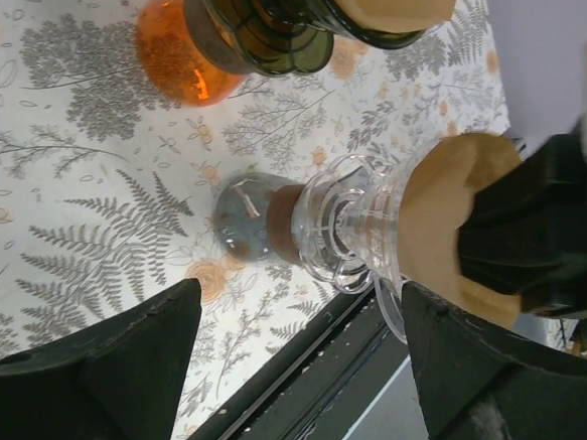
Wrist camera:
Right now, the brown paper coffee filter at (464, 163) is 11.5 centimeters from the gripper tips.
